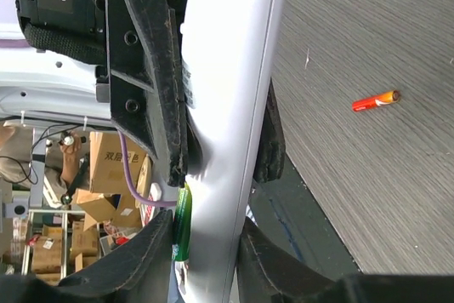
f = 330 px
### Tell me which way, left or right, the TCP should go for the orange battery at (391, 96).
Right

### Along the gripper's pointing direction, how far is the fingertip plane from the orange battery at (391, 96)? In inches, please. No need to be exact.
Roughly 6 inches

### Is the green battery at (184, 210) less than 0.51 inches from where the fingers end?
No

